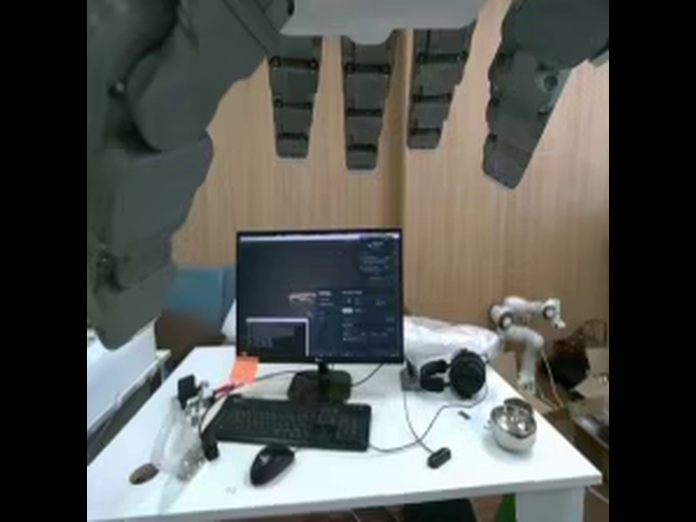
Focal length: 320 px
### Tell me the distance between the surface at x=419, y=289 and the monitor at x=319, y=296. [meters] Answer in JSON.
{"answer_m": 1.8}

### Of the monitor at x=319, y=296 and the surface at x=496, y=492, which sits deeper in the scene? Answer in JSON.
{"answer": "monitor at x=319, y=296"}

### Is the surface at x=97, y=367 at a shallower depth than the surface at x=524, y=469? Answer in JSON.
{"answer": false}

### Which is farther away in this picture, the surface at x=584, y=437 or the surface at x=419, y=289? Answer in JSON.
{"answer": "surface at x=419, y=289"}

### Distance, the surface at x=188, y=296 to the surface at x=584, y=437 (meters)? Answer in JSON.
{"answer_m": 2.7}

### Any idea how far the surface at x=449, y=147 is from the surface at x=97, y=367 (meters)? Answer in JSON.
{"answer_m": 2.5}

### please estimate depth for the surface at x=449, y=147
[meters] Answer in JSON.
{"answer_m": 2.6}

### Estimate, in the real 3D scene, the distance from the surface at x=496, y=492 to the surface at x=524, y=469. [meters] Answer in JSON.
{"answer_m": 0.1}

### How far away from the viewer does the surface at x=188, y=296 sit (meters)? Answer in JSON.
{"answer_m": 2.3}

